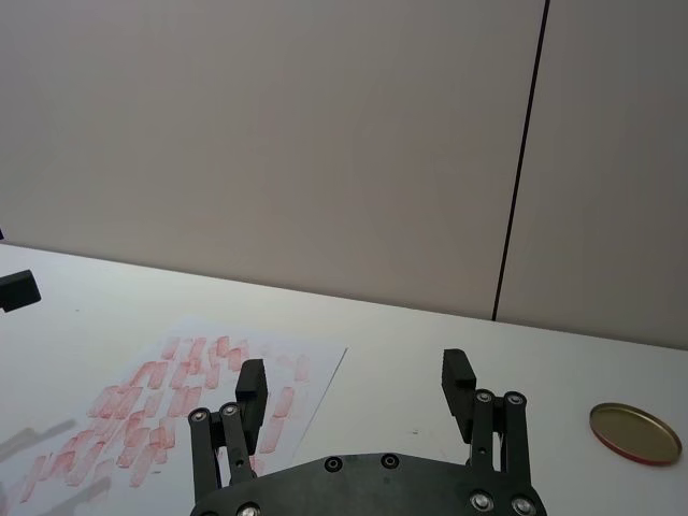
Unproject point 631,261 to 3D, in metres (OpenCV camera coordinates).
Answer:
(0.304, 0.004, 0.444)

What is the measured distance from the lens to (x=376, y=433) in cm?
36.1

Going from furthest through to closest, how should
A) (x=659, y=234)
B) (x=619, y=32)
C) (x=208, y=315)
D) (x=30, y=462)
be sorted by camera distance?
(x=208, y=315)
(x=659, y=234)
(x=619, y=32)
(x=30, y=462)

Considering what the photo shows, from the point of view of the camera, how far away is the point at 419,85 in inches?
17.39

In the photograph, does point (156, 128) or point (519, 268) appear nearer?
point (519, 268)

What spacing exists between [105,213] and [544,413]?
2.065 ft

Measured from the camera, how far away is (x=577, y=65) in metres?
0.394

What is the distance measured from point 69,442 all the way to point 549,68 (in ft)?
1.787

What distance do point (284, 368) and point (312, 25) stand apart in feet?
1.193

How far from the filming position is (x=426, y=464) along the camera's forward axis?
10.1 centimetres

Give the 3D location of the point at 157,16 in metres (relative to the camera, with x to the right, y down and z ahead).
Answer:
(-0.220, -0.286, 0.496)

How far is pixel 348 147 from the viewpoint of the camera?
48.9 centimetres

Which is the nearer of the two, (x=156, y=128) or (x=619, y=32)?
(x=619, y=32)

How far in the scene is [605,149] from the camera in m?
0.413

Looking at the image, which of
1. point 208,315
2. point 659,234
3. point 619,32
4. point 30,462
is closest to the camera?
point 30,462

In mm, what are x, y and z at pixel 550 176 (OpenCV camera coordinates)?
(215, -84, 437)

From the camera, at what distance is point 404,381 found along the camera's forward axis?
417mm

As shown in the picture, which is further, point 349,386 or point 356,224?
point 356,224

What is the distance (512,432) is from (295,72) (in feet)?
1.468

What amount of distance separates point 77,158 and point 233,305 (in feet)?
1.078

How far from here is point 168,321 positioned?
1.640 feet

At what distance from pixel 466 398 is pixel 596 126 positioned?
0.375 metres

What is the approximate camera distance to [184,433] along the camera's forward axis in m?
0.358
